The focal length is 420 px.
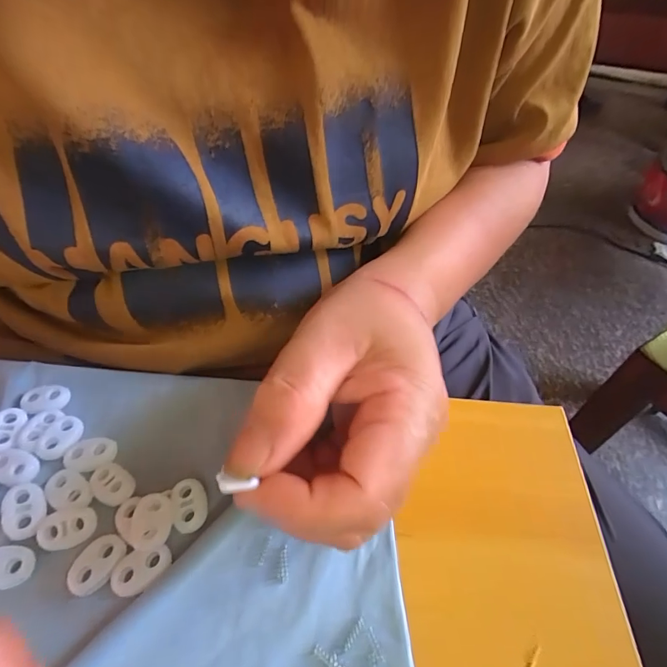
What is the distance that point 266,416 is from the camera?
0.131 metres

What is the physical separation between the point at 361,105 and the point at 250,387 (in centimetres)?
14.5

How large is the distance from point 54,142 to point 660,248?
1.498 metres

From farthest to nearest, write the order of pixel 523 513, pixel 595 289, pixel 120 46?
pixel 595 289 → pixel 523 513 → pixel 120 46

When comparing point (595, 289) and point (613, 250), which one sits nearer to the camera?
point (595, 289)

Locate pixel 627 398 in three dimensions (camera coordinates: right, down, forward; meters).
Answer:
(0.309, 0.068, 0.439)

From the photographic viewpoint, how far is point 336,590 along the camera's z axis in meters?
0.161

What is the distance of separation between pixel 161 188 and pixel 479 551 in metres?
0.227

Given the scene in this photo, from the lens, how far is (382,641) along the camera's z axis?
151mm

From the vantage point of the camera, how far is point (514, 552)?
0.664ft

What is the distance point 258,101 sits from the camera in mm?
178

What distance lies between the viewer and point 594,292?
108.5cm

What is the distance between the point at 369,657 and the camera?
0.147m

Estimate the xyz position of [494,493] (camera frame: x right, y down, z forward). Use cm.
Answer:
(8.6, 8.5, 22.2)

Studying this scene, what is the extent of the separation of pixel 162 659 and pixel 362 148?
0.222 metres

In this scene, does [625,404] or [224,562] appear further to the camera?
[625,404]

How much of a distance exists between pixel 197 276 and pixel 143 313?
3.4cm

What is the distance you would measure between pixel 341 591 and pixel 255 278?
147mm

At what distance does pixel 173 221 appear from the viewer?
6.98 inches

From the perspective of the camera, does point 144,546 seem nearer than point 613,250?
Yes

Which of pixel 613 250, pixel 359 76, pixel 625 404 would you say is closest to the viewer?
pixel 359 76

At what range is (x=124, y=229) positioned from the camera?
6.88 inches

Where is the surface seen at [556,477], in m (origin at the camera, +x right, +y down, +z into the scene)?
(0.108, 0.070, 0.202)
